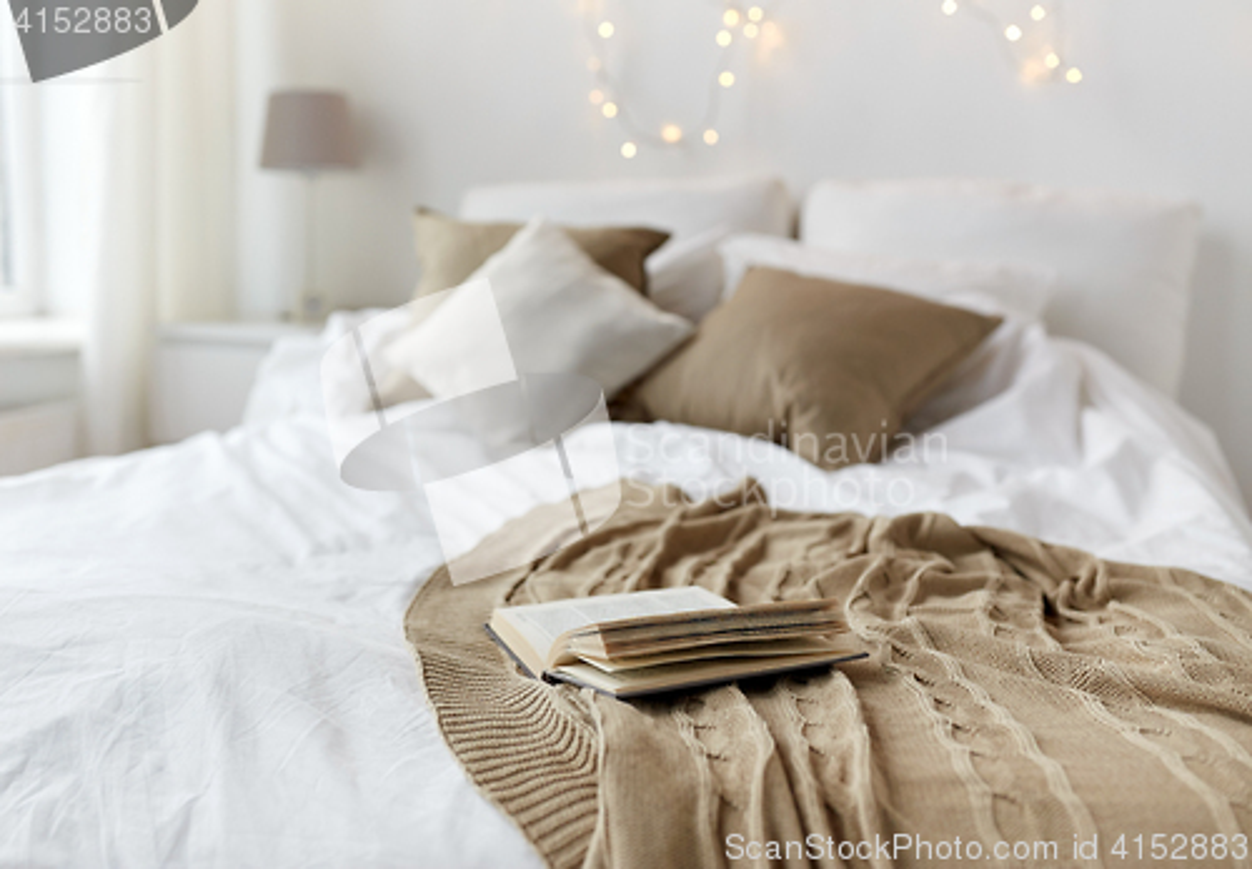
Let me know the depth of the spot at x=16, y=712. Reply in plain English.
I'd say 4.4 feet.
camera to the brown pillow at x=812, y=364 distance pls
Reply in plain English.
Estimated at 6.9 feet.
Depth-wise, which is further back, the white pillow at x=1037, y=231 or the table lamp? Reply in plain English.
It would be the table lamp.
From this vantage point, how far off is the spot at x=742, y=361? Reply in plain English.
Looks like 7.1 feet.
From where this photo was taken, how far away is the spot at x=1248, y=709? Reply in plain English.
Maybe 4.5 feet.
How far does the spot at x=111, y=301 lie from the point of view of this shot? Reply in plain English.
The camera is 9.3 feet from the spot at x=111, y=301.
How far is the brown pillow at x=812, y=364 located from the white pillow at x=1037, y=231? Reply in plain English.
It's about 1.7 feet.
